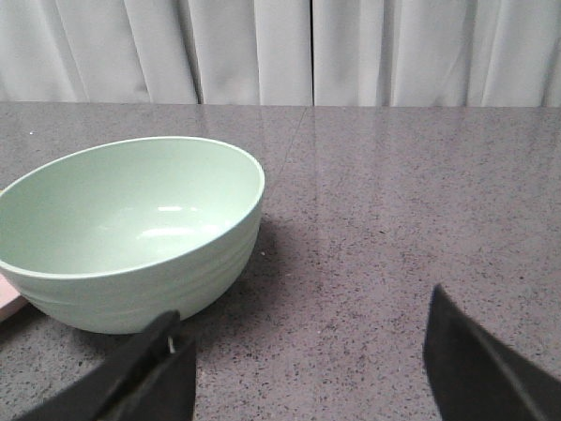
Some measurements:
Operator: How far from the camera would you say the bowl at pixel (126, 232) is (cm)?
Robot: 42.6
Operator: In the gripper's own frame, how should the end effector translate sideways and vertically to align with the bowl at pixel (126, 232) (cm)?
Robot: left by 16.2, down by 9.4
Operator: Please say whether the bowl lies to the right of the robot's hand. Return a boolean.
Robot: false
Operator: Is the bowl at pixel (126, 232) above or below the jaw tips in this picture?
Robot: above
